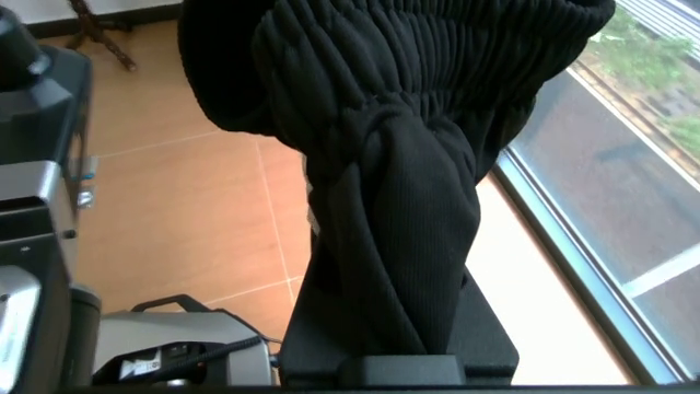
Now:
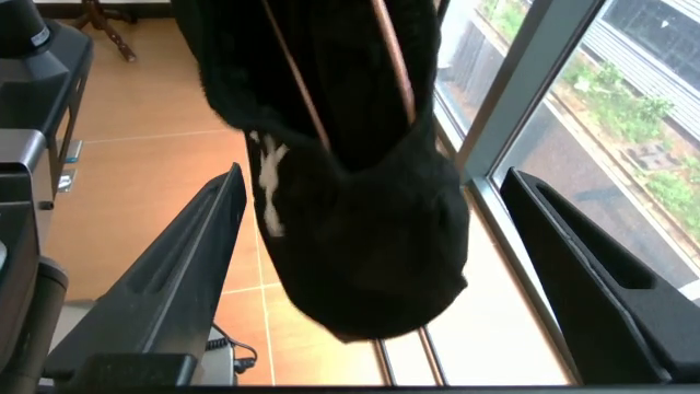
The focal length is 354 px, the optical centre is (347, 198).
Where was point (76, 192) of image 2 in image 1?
[97, 207]
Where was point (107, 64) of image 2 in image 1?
[109, 76]
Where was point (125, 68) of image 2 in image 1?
[127, 78]
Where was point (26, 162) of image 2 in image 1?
[43, 194]
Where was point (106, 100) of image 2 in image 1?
[113, 112]
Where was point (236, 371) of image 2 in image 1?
[273, 366]
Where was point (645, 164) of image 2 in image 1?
[668, 111]
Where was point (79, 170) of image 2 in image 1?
[97, 185]
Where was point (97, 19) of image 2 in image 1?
[94, 32]
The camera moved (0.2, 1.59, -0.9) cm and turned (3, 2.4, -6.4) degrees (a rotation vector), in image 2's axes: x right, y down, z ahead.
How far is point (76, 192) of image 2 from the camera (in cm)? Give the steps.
In image 1: (97, 207)
Lens distortion: small
With the camera's turn undone = (97, 207) rotated by (-3, -2.4, 6.4) degrees = (73, 196)
Parallax in y = 196 - 192 = 4 px, too small to triangulate
Depth by eye ≈ 139.0 cm
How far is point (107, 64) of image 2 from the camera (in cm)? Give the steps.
In image 1: (109, 76)
Lens distortion: small
With the camera's turn undone = (109, 76) rotated by (-3, -2.4, 6.4) degrees = (106, 67)
Parallax in y = 67 - 64 = 3 px, too small to triangulate
Depth by eye ≈ 190.6 cm
